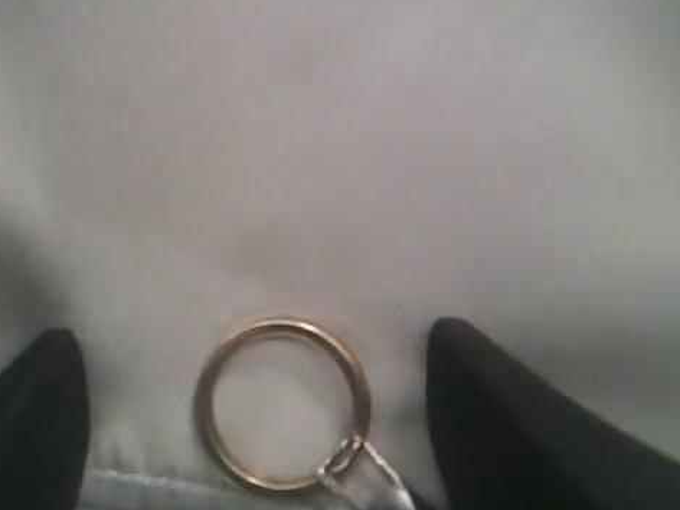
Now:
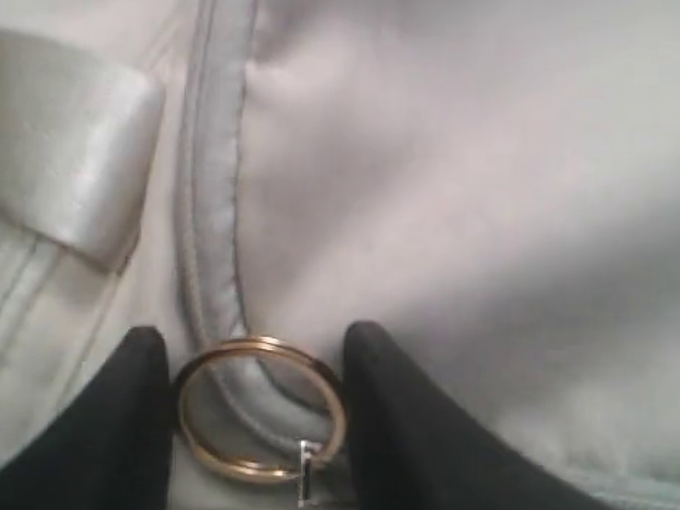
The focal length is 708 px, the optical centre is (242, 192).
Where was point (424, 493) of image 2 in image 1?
on the gripper
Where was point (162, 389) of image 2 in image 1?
on the gripper
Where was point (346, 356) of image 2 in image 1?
on the gripper
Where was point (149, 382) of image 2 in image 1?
on the gripper
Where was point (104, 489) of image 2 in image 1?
on the gripper
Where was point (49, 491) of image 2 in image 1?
on the gripper
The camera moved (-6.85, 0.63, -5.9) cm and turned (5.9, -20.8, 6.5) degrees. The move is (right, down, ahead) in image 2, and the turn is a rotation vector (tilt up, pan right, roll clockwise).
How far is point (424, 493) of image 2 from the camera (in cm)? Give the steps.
Same point in image 1: it moves with the camera, so can't triangulate
Depth ≈ 7.1 cm
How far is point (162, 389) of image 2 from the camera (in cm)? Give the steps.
Same point in image 1: it moves with the camera, so can't triangulate
Depth ≈ 9.9 cm
